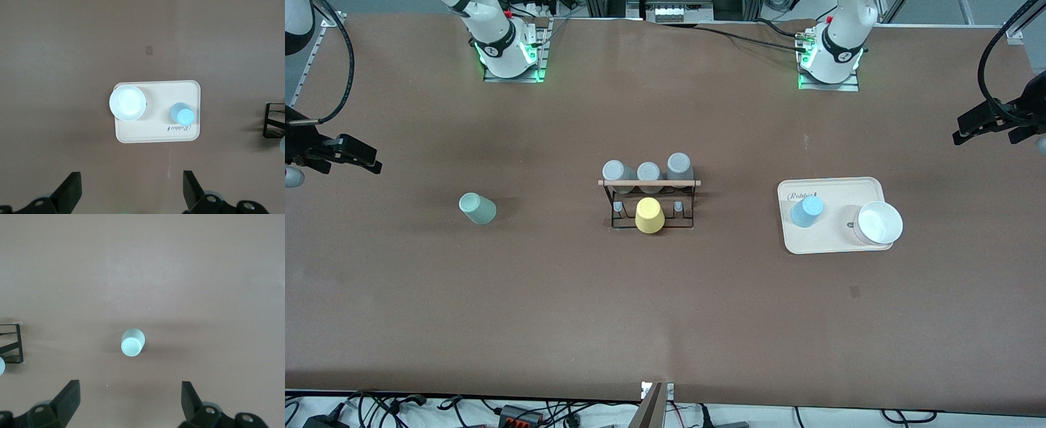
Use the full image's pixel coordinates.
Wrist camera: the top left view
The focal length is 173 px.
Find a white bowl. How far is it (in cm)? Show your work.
Position in the image: (128, 103)
Edge pixels: (109, 103), (146, 103)
Apparent size = 146 - 109 = 37 px
Real size ≈ 12.1 cm
Depth = focal length * real size / apparent size = 173 * 12.1 / 37 = 56.6 cm
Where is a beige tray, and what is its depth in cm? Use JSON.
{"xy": [156, 133], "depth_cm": 63.4}
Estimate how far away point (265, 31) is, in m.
0.579
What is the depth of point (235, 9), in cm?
56.7
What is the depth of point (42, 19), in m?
0.568
